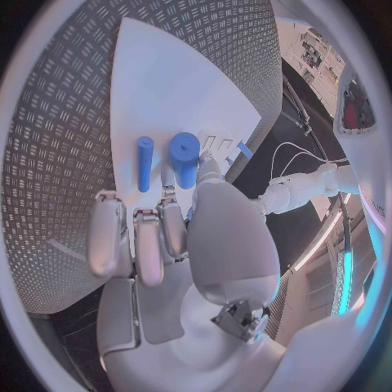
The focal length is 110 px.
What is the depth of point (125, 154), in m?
0.086
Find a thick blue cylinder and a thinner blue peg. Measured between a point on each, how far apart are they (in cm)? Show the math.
Thick blue cylinder: pixel (184, 158), depth: about 11.1 cm
Thinner blue peg: pixel (144, 163), depth: about 9.1 cm
Gap across the image: about 3.5 cm
Depth gap = 11.1 - 9.1 = 2.0 cm
Total distance = sqrt(gap across the image^2 + depth gap^2) = sqrt(3.5^2 + 2.0^2) = 4.0 cm
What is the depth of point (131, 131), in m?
0.077
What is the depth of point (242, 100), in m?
0.150
